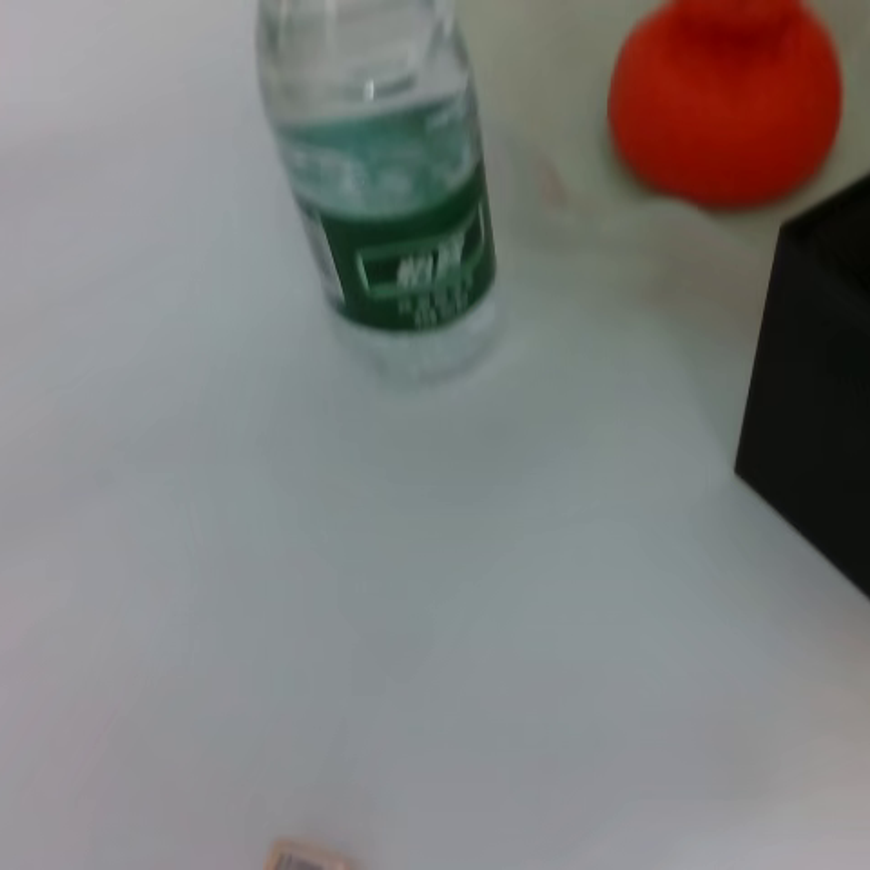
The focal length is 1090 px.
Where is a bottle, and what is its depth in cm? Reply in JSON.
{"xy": [368, 95], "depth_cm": 28.9}
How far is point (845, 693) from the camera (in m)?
0.309
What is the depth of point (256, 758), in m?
0.306
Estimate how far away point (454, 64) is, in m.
0.299
